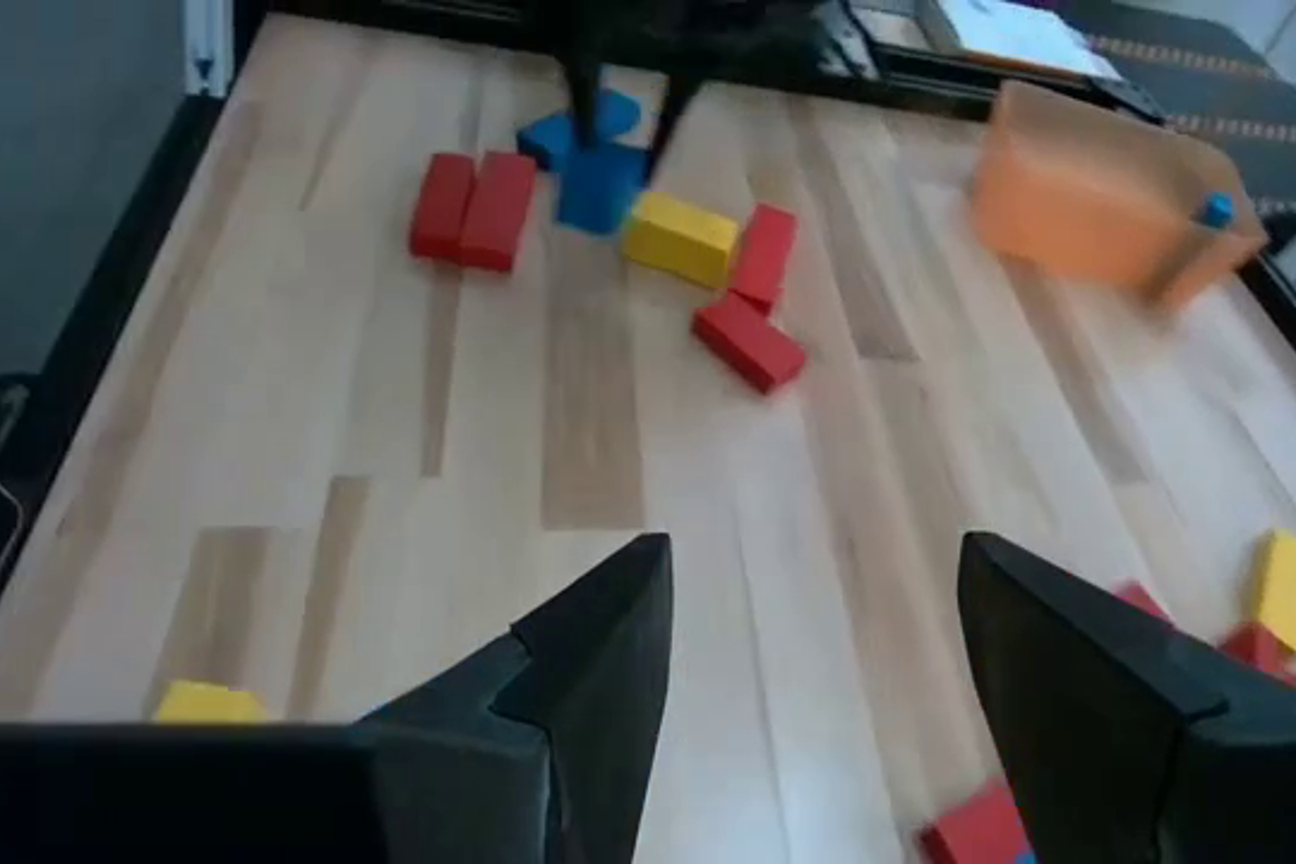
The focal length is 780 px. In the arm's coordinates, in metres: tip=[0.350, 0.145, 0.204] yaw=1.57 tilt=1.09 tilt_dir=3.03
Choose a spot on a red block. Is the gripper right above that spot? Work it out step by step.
Red block: at (505, 183)
Spot straight below the gripper: below the picture
Error right in the picture: about -0.114 m
Error up in the picture: about 0.345 m
Picture right, in the arm's axes = (cos(yaw), sin(yaw)) = (cos(1.57), sin(1.57)) = (0.001, 1.000)
Picture up, in the arm's axes = (-sin(yaw), cos(yaw)) = (-1.000, 0.001)
Move = error right * picture right + error up * picture up = -0.114 * (0.001, 1.000) + 0.345 * (-1.000, 0.001) = (-0.345, -0.114) m
Goal = tip + move = (0.350, 0.145) + (-0.345, -0.114) = (0.005, 0.031) m
Length of the move = sqrt((-0.345)^2 + (-0.114)^2) = 0.363 m
Lined up (within 0.02 m)? 0.363 >= 0.02, so no
